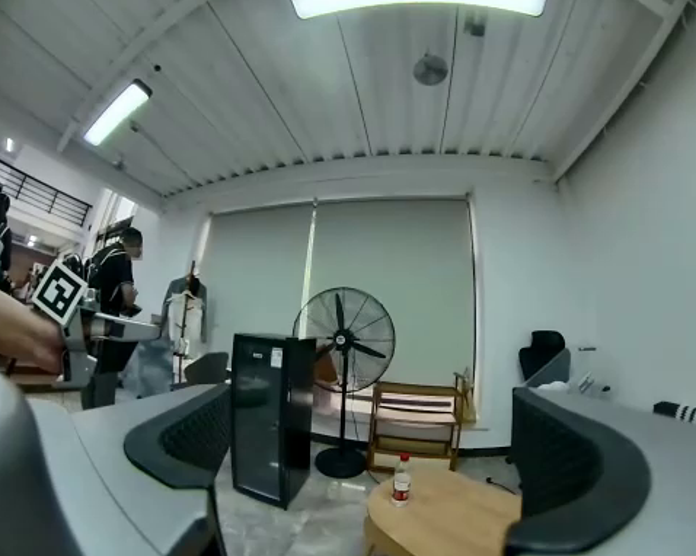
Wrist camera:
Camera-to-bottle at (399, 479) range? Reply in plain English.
Measured from the camera, the bottle at (399, 479) is 0.62 metres away.
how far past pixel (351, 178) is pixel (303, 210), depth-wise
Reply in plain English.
The distance from the camera to pixel (303, 210) minus the distance to pixel (351, 178) comes out to 0.37 metres.
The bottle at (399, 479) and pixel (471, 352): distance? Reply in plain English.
distance from the bottle at (399, 479) to pixel (471, 352) is roughly 1.48 metres
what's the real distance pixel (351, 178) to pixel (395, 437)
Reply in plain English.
Taking depth into account, pixel (351, 178) and pixel (395, 437) are 2.50 metres apart.
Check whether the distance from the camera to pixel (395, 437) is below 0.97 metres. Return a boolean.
False
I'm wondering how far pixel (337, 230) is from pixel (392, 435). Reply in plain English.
In the real scene, pixel (392, 435) and pixel (337, 230) are separated by 2.07 metres, point to point.
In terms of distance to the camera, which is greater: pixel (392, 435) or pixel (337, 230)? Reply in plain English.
Of the pair pixel (392, 435) and pixel (337, 230), the one farther out is pixel (337, 230).
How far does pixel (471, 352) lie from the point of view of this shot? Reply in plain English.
The range from the camera to pixel (471, 352) is 1.77 metres.
